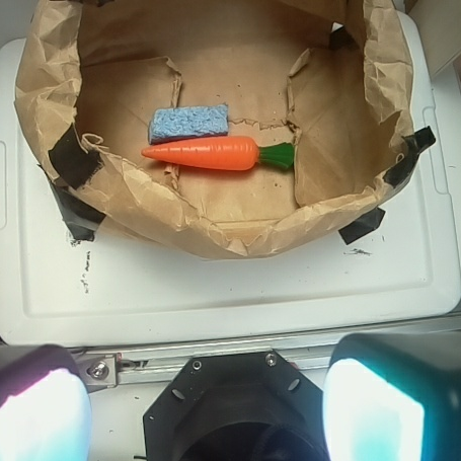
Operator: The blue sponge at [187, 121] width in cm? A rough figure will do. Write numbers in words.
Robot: Three centimetres
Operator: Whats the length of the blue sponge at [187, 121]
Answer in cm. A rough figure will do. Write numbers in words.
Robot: Seven centimetres
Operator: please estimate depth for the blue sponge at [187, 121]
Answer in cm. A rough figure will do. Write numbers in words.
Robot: Twenty-seven centimetres
